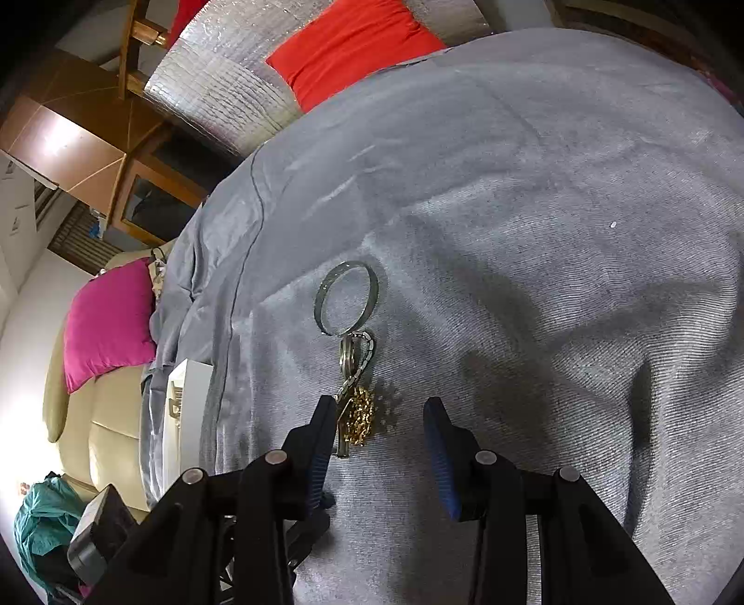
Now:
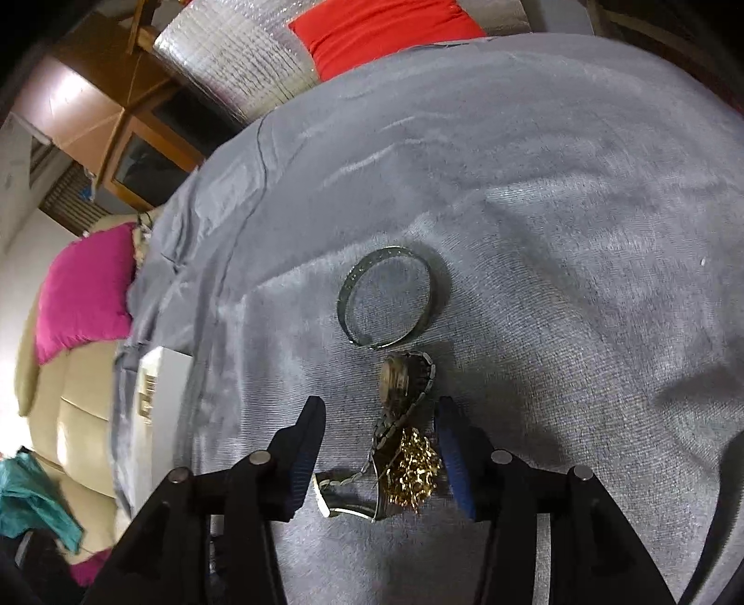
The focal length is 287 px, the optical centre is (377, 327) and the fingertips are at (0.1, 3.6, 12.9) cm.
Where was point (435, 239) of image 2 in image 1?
[377, 251]
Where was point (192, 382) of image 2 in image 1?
[214, 387]
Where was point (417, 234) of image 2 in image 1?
[367, 248]
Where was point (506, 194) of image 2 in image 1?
[426, 207]
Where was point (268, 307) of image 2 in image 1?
[268, 319]
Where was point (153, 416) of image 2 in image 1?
[181, 420]
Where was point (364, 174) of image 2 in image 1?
[334, 203]
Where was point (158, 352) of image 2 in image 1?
[184, 366]
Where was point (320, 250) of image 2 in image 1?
[304, 269]
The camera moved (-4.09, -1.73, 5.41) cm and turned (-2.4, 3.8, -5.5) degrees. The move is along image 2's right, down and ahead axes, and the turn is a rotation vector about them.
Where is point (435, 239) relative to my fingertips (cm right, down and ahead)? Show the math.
Match in image 1: (377, 251)
Lens distortion: small
Corrected for the turn = (377, 251) rotated by (2.4, -3.8, 5.5) degrees = (366, 237)
Disparity in x = 366 − 435 = -69 px
Pixels from centre = 366 − 377 = -11 px
Depth = (focal length × move right − pixels from centre × move ahead) ÷ disparity = (287 × (-4.09) − (-11) × 5.41) ÷ (-69) = (-1173.83 − (-59.51)) ÷ (-69) = -1114.32 ÷ (-69) = 16.1 cm
Right of the camera ≈ 3.5 cm
Down from the camera ≈ -5.2 cm
From the fingertips = (right, down, depth) − fingertips = (3.5, -5.2, 16.1) − (0.1, 3.6, 12.9) = (3.4, -8.8, 3.2) cm
Between the fingers? no
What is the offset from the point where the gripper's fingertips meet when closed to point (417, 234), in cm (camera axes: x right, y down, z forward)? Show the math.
Match in image 1: (367, 248)
Lens distortion: small
Corrected for the turn = (367, 248) rotated by (2.4, -3.8, 5.5) degrees = (356, 233)
Disparity in x = 356 − 417 = -61 px
Pixels from centre = 356 − 377 = -21 px
Depth = (focal length × move right − pixels from centre × move ahead) ÷ disparity = (287 × (-4.09) − (-21) × 5.41) ÷ (-61) = (-1173.83 − (-113.61)) ÷ (-61) = -1060.22 ÷ (-61) = 17.4 cm
Right of the camera ≈ 2.6 cm
Down from the camera ≈ -5.9 cm
From the fingertips = (right, down, depth) − fingertips = (2.6, -5.9, 17.4) − (0.1, 3.6, 12.9) = (2.5, -9.5, 4.5) cm
Between the fingers? no
